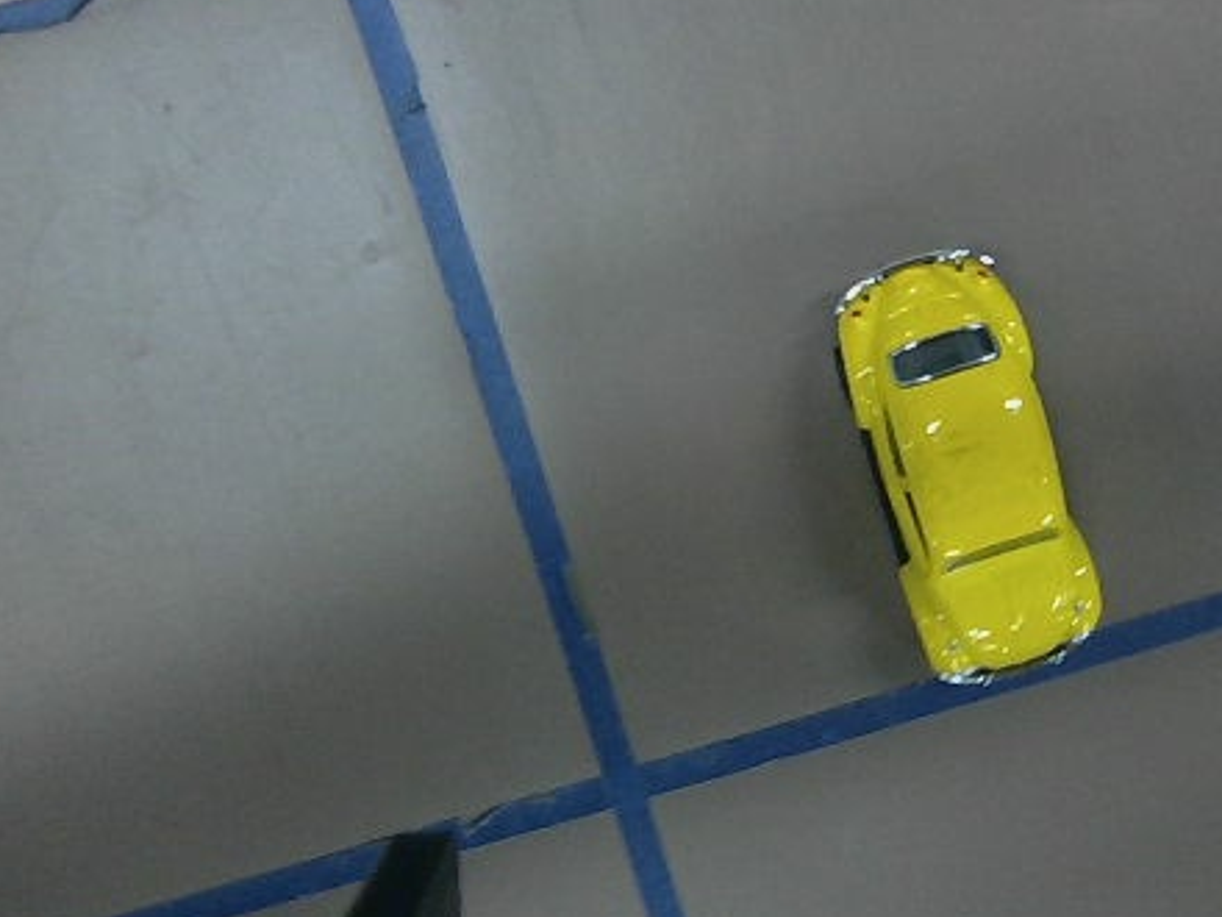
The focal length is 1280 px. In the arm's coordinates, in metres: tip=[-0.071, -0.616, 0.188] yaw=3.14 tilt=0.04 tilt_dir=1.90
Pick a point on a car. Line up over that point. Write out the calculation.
Car: pixel (934, 351)
Where the gripper would land: (776, 514)
Gap right in the picture ≈ 0.038 m
Gap up in the picture ≈ 0.047 m
Picture right, in the arm's axes = (cos(yaw), sin(yaw)) = (cos(3.14), sin(3.14)) = (-1.000, 0.002)
Picture up, in the arm's axes = (-sin(yaw), cos(yaw)) = (-0.002, -1.000)
Move = gap right * picture right + gap up * picture up = 0.038 * (-1.000, 0.002) + 0.047 * (-0.002, -1.000) = (-0.038, -0.047) m
Goal = tip + move = (-0.071, -0.616) + (-0.038, -0.047) = (-0.109, -0.663) m
Distance to move = sqrt((-0.038)^2 + (-0.047)^2) = 0.060 m
Lined up already (within 0.02 m)? 0.060 >= 0.02, so no
